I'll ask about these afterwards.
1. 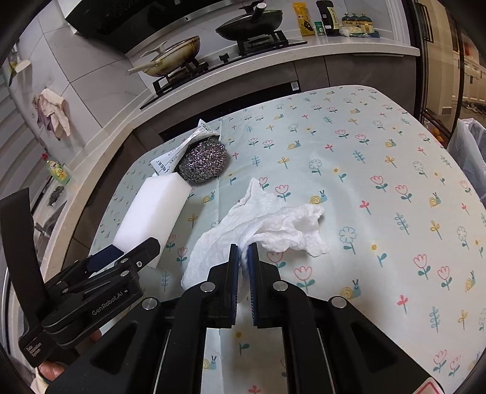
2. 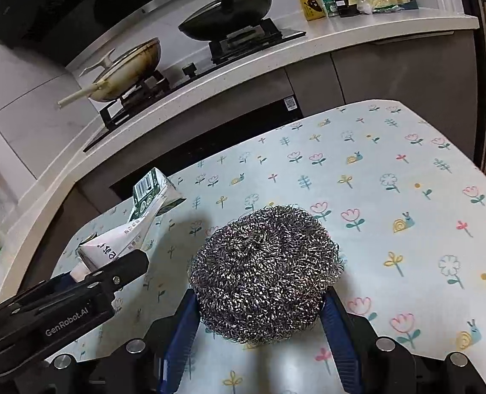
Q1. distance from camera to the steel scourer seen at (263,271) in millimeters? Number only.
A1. 106

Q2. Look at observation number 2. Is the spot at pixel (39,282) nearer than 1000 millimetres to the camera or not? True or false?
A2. true

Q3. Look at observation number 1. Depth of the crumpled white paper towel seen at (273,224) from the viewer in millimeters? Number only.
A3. 144

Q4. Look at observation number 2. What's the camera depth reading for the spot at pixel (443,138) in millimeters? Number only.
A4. 212

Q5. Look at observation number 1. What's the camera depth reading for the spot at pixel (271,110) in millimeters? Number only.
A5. 335

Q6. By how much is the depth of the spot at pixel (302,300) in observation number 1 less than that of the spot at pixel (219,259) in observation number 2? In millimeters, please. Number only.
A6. 49

